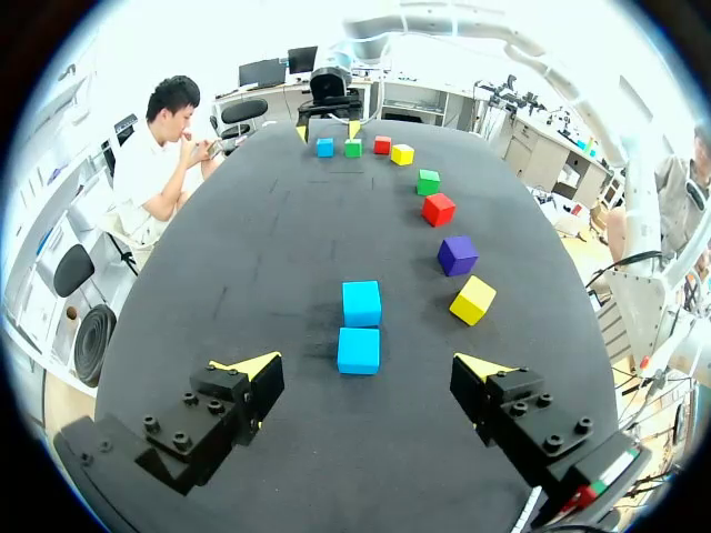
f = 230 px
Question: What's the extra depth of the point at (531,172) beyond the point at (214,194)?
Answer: 111.1 cm

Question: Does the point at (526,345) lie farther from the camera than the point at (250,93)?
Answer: no

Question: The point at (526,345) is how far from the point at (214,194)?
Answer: 51.1 cm

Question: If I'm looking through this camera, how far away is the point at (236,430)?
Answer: 5.4 cm

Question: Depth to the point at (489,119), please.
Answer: 182.1 cm

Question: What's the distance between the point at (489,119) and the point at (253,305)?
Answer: 268.6 cm

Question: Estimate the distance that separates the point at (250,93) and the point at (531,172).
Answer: 274.7 cm

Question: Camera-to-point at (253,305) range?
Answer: 21.6 cm

